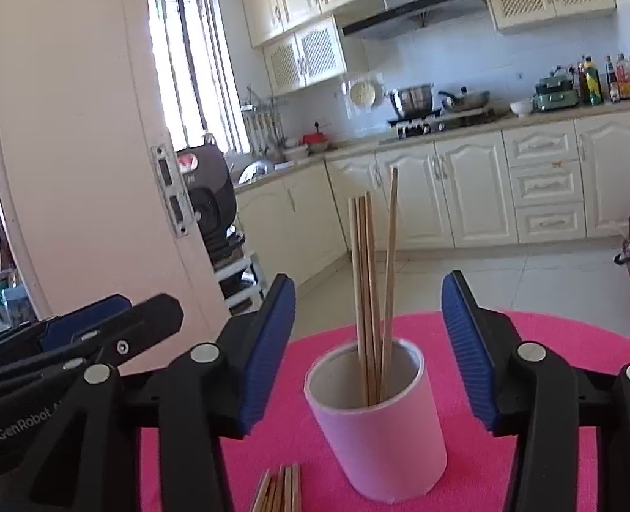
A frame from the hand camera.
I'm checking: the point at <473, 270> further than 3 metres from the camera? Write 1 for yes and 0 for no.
0
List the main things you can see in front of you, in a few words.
Cup, wooden sticks, round table, cabinets, stove, pots, bottles, window, door
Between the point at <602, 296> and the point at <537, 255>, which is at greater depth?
point at <537, 255>
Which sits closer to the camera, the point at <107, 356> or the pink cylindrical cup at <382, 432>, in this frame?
point at <107, 356>
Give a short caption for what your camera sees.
Open gripper facing a cup of wooden sticks in a kitchen
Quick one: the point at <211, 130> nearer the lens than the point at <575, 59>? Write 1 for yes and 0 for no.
0
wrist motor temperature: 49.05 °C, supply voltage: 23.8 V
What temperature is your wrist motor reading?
49.05 °C
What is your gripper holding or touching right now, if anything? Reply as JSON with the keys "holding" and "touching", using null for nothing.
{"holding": null, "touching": null}
